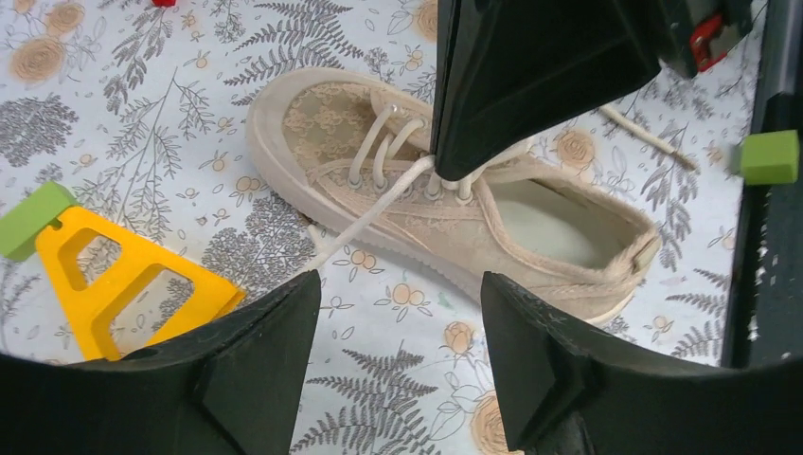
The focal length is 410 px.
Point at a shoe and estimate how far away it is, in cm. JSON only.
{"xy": [517, 222], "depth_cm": 23.2}
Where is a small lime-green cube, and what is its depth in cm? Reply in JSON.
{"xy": [771, 149], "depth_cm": 26.3}
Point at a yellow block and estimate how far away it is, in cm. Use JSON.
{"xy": [93, 303], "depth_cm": 24.5}
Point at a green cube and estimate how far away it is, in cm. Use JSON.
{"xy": [34, 213], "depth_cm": 26.3}
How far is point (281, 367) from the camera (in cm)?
10.9
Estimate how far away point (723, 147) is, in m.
0.284
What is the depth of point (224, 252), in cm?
26.8
